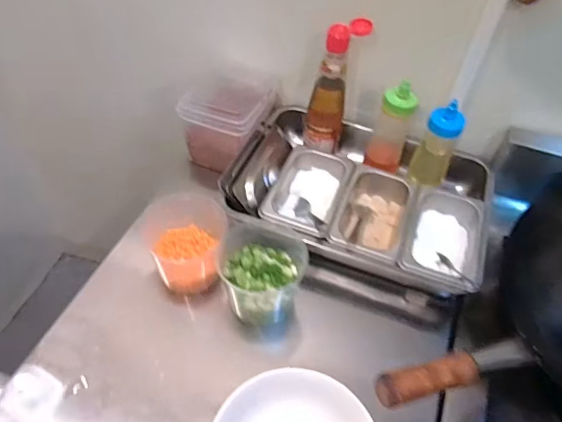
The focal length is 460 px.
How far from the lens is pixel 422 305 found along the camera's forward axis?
66.2cm

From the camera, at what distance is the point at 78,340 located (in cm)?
59.0

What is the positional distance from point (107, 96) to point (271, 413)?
1.287m

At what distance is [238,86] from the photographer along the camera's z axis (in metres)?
0.835

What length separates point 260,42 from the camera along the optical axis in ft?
2.669

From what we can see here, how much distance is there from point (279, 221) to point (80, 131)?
41.96 inches

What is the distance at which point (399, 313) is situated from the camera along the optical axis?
0.662 m

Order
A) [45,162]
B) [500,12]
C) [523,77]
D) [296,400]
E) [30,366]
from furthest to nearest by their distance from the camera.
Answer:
[45,162] → [523,77] → [500,12] → [30,366] → [296,400]

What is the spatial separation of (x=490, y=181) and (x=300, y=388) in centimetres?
46.0

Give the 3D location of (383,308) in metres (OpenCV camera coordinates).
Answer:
(0.150, 0.143, 0.670)

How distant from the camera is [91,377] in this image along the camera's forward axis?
565 mm

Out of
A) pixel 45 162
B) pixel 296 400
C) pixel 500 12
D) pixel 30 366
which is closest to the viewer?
pixel 296 400

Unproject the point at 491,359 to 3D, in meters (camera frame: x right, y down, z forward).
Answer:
(0.243, 0.171, 0.529)

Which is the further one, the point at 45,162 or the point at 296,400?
the point at 45,162

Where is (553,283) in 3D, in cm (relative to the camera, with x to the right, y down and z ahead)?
(38.1, 10.2, 64.4)

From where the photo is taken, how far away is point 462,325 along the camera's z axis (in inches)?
25.43

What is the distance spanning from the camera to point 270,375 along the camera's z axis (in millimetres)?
509

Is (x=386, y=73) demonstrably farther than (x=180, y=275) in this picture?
Yes

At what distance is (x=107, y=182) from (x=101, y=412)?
3.871 ft

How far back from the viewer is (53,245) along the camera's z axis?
1.513 meters

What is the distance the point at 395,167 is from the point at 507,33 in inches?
10.01

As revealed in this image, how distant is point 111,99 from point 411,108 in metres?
1.127
